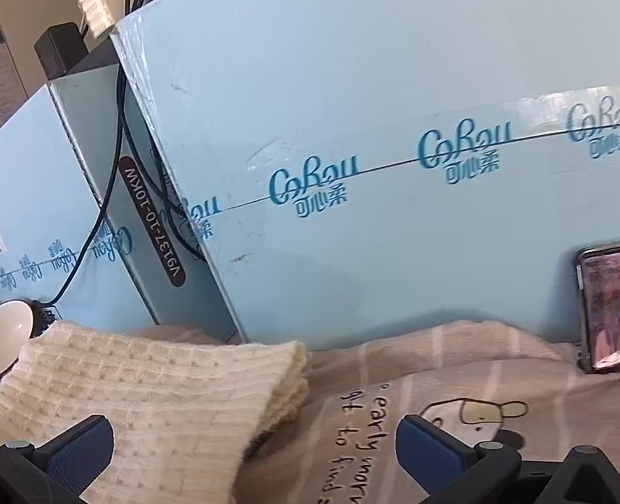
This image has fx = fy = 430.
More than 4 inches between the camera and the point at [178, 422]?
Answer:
Yes
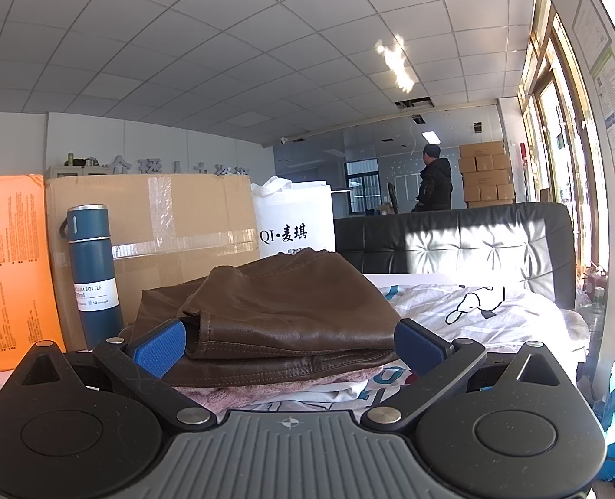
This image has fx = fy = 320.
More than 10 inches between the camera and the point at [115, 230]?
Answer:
Yes
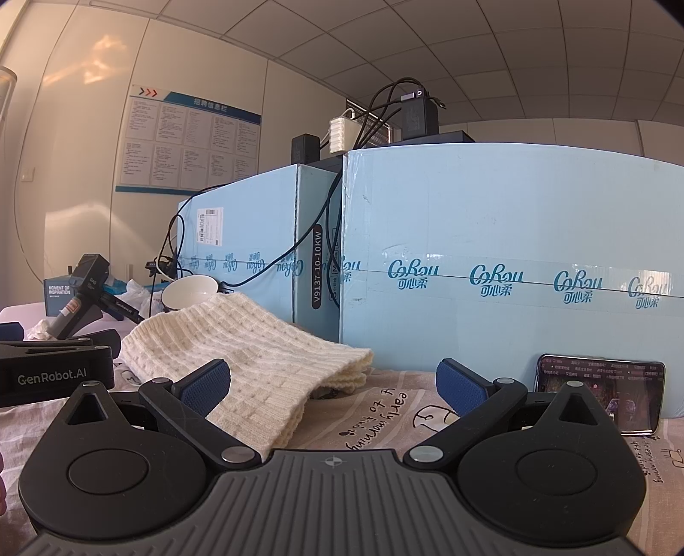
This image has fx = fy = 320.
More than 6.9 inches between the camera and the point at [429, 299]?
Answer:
Yes
